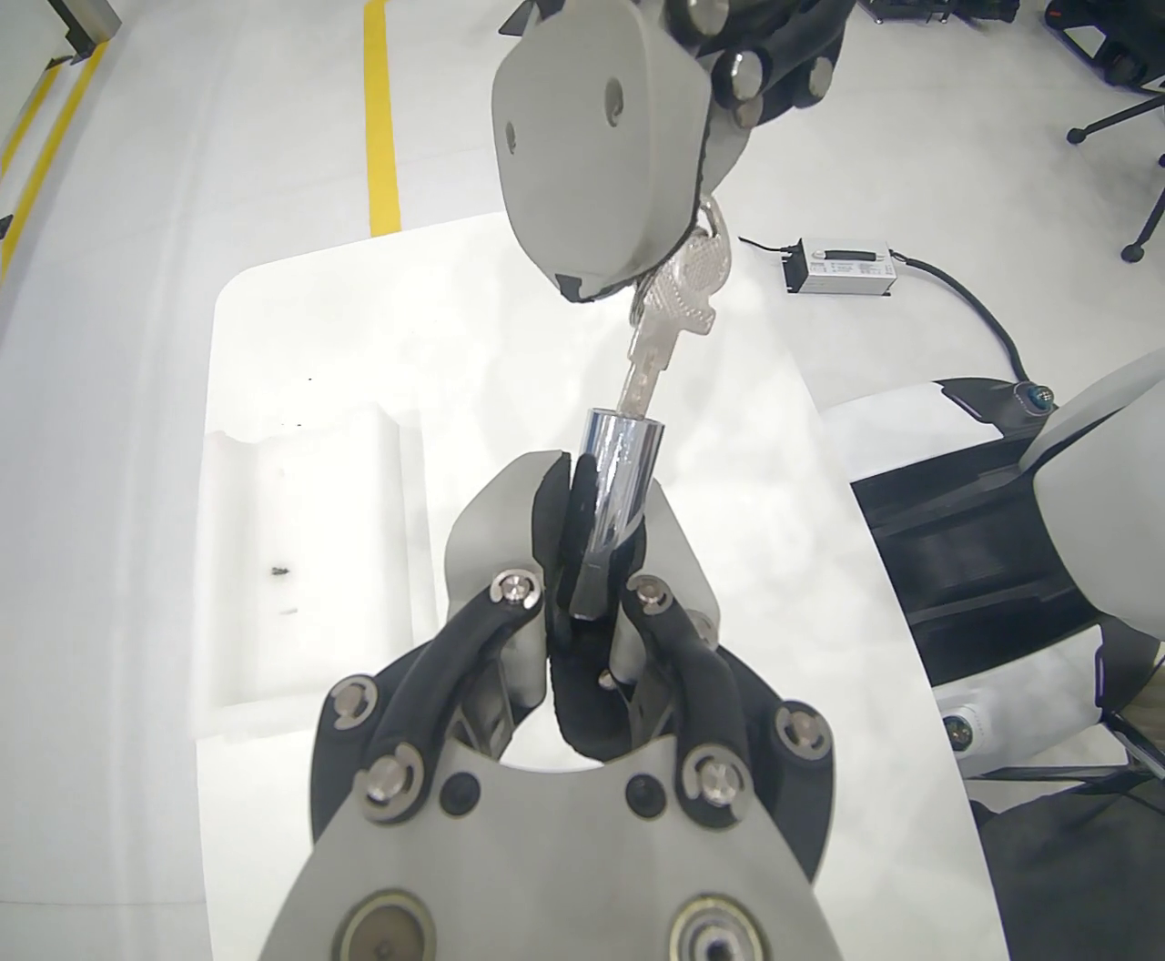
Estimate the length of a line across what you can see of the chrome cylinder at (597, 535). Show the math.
Physical size ~ 5.1 cm
Edge pixels: (577, 618), (627, 418)
Size in pixels = sqrt((627 - 577)**2 + (618 - 418)**2) = 206 px
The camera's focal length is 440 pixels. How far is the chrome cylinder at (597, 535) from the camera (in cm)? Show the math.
Distance = focal length * physical size / size in pixels = 440 * 5.1 / 206 = 10.9 cm
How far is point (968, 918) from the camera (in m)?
0.27
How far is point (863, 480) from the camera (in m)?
0.66
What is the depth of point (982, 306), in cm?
113.5
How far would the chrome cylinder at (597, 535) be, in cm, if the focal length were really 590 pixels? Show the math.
Distance = focal length * physical size / size in pixels = 590 * 5.1 / 206 = 14.6 cm
